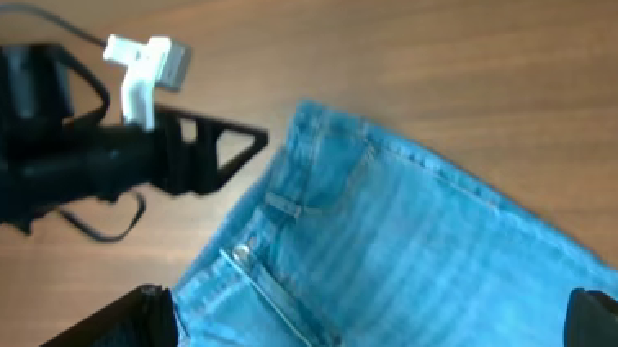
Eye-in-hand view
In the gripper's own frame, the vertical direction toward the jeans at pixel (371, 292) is down.
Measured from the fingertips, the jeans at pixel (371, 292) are 424 millimeters away.
